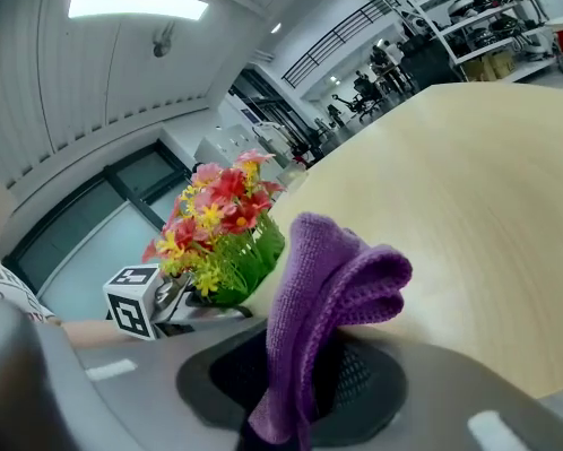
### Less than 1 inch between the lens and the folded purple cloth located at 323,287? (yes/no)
No

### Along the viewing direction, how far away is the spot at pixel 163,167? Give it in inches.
97.5 inches

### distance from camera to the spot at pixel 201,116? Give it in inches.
109.6 inches

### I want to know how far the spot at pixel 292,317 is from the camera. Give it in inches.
2.4 inches

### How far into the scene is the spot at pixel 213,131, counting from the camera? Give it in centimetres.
222.7 centimetres

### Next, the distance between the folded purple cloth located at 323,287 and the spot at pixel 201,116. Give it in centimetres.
372.4 centimetres

